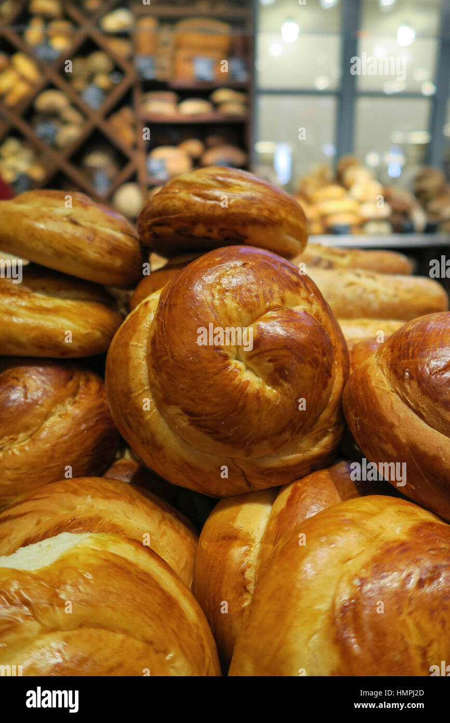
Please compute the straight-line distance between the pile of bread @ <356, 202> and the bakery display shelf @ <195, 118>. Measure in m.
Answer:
1.06 m
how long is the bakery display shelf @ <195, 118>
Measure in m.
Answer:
0.60 m
